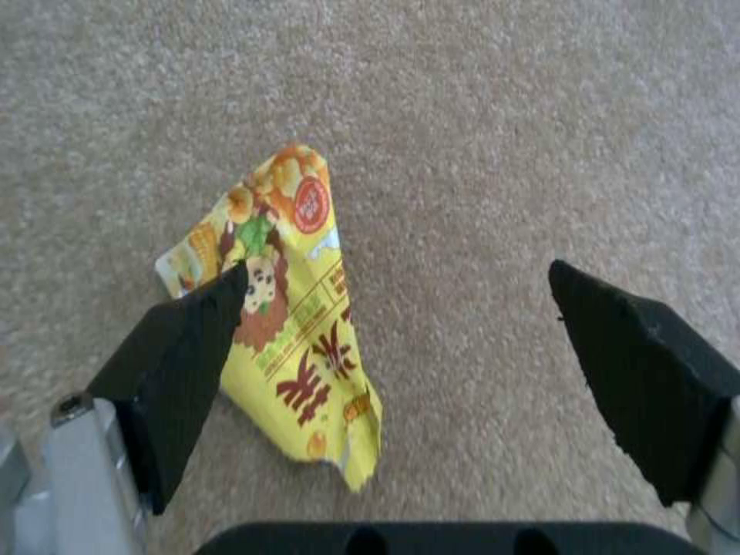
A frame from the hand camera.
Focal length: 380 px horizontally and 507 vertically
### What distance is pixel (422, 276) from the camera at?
It's 18.8cm away.

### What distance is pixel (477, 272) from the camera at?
It's 19.5cm away.

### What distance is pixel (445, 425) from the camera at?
It's 17.5cm away.

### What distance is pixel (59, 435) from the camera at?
It's 6.3cm away.

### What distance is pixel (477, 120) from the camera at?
It's 22.0cm away.

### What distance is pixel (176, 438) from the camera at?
It's 8.2cm away.

